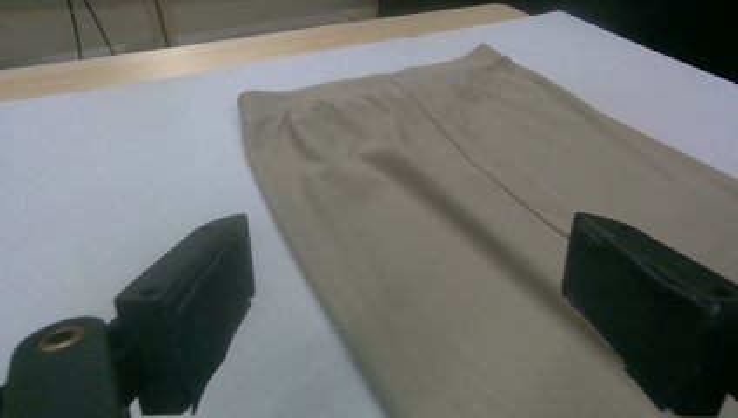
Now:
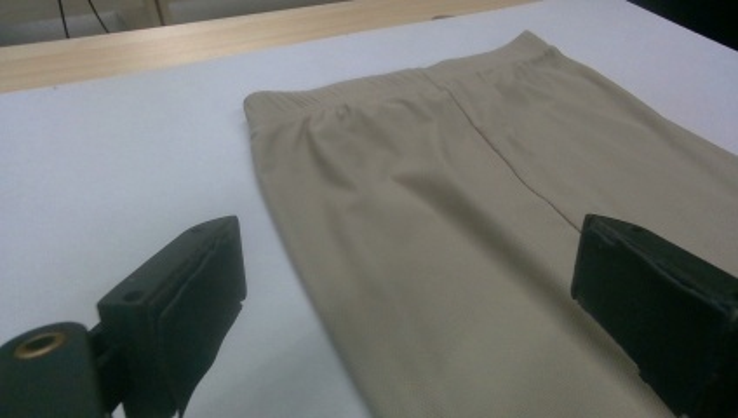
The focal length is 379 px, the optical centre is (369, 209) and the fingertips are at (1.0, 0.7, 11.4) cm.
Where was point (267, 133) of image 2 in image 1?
[255, 121]
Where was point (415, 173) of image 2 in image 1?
[375, 150]
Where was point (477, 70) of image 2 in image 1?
[436, 74]
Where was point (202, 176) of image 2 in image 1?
[202, 156]
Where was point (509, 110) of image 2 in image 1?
[460, 105]
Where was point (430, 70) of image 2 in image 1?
[396, 75]
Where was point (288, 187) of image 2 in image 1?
[271, 161]
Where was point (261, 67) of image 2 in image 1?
[253, 73]
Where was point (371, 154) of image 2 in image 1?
[340, 137]
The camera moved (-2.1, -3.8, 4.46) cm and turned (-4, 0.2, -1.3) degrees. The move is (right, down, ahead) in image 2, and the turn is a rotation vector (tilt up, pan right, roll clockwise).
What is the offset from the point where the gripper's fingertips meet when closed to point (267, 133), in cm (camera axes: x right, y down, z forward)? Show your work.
Same point in image 1: (255, 121)
Lens distortion: small
Without the rotation = (255, 121) rotated by (4, -0.2, 1.3) degrees = (254, 90)
Parallax in y = 90 - 133 = -43 px
Pixels from centre = 90 - 209 = -119 px
Depth = (focal length * move down - pixels from centre * move ahead) / parallax = (379 * (-3.8) - (-119) * 4.46) / (-43) = (-1440.2 - (-530.74)) / (-43) = -909.46 / (-43) = 21.2 cm
Right of the camera = (x - centre x) * depth / focal length = (267 - 369) * 21.2 / 379 = -5.7 cm
Down from the camera = (y - centre y) * depth / focal length = (133 - 209) * 21.2 / 379 = -4.3 cm
From the fingertips = (right, down, depth) - fingertips = (-5.7, -4.3, 21.2) - (1.0, 0.7, 11.4) = (-6.7, -5.0, 9.8) cm
Between the fingers? no
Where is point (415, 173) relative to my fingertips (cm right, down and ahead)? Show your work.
Same point in image 1: (375, 150)
Lens distortion: small
Without the rotation = (375, 150) rotated by (4, -0.2, 1.3) degrees = (375, 123)
Parallax in y = 123 - 173 = -50 px
Pixels from centre = 123 - 209 = -86 px
Depth = (focal length * move down - pixels from centre * move ahead) / parallax = (379 * (-3.8) - (-86) * 4.46) / (-50) = (-1440.2 - (-383.56)) / (-50) = -1056.64 / (-50) = 21.1 cm
Right of the camera = (x - centre x) * depth / focal length = (415 - 369) * 21.1 / 379 = 2.6 cm
Down from the camera = (y - centre y) * depth / focal length = (173 - 209) * 21.1 / 379 = -2.0 cm
From the fingertips = (right, down, depth) - fingertips = (2.6, -2.0, 21.1) - (1.0, 0.7, 11.4) = (1.6, -2.7, 9.7) cm
Between the fingers? no
